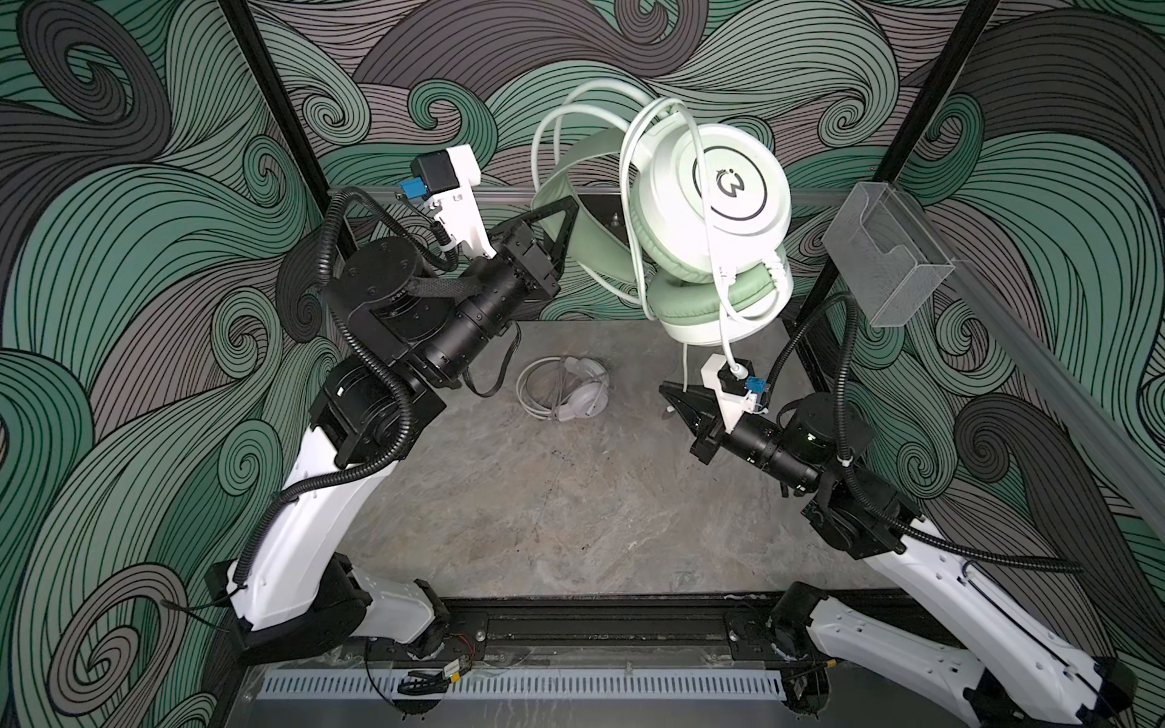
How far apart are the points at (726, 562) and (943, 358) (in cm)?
55.5
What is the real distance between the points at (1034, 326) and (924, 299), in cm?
17.2
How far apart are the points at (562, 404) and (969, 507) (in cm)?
76.1
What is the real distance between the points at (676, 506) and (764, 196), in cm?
76.7
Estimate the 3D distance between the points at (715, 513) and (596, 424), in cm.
31.4
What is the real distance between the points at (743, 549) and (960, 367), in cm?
50.9
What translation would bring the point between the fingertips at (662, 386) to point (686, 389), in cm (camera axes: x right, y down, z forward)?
2.5, 0.3, -2.9
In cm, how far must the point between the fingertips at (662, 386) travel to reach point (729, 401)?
12.1
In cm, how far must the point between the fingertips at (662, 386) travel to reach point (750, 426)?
12.3
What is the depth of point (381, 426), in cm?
33.4
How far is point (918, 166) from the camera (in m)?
0.879
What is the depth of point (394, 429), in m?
0.339
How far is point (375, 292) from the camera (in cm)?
28.4
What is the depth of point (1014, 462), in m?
0.687
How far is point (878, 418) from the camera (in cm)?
98.8
